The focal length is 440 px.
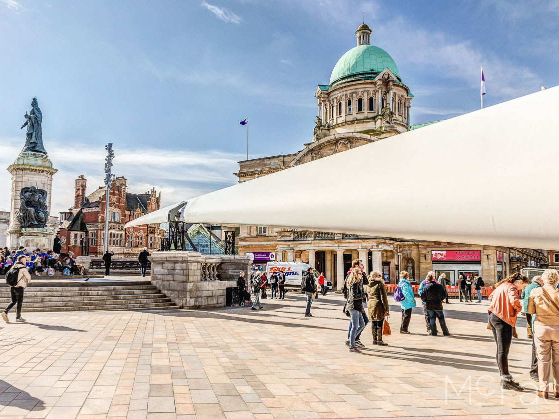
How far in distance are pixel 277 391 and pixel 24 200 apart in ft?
91.5

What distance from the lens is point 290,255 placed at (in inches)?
1831

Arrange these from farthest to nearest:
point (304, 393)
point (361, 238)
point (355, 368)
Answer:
point (361, 238) → point (355, 368) → point (304, 393)

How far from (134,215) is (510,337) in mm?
68106

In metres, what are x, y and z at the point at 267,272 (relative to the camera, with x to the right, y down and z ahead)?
(-0.88, 4.71, 32.48)

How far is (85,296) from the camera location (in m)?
15.6

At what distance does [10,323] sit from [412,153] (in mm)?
11955

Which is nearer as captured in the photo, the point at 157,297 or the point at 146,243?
the point at 157,297

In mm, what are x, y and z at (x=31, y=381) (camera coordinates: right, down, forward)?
(-3344, 2316, 5940)

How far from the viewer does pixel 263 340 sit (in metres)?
9.87

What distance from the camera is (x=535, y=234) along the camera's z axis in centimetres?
222

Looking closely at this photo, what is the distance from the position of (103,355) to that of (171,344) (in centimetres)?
152

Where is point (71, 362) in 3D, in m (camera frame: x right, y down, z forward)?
(-3.34, 2.46, 7.08)

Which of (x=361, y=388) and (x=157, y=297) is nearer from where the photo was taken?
(x=361, y=388)

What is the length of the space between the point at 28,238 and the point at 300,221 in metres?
29.3

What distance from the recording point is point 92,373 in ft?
21.1

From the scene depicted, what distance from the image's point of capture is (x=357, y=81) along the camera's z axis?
5243 cm

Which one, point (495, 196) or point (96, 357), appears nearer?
point (495, 196)

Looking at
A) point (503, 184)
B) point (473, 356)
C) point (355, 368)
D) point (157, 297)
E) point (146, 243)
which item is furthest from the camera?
point (146, 243)

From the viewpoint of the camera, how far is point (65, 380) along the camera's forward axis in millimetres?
6016

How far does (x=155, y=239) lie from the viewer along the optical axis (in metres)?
72.0

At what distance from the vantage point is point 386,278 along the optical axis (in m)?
41.9

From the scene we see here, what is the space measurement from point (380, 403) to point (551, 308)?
2.50 meters
